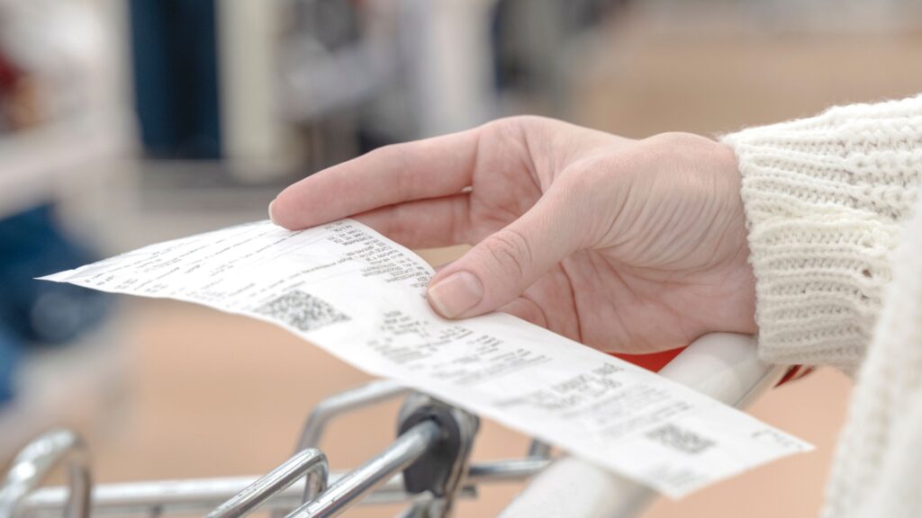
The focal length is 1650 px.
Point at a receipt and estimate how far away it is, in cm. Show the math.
Position in the image: (452, 358)
Edges: (53, 274), (811, 446)
Apparent span = sqrt((811 - 53)^2 + (446 - 274)^2) = 777 px
Physical span: about 22.0 cm
Distance = focal length * physical span / apparent span = 1650 * 22.0 / 777 = 46.7 cm
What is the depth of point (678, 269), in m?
0.577
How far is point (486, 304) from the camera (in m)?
0.503
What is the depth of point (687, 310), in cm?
57.7
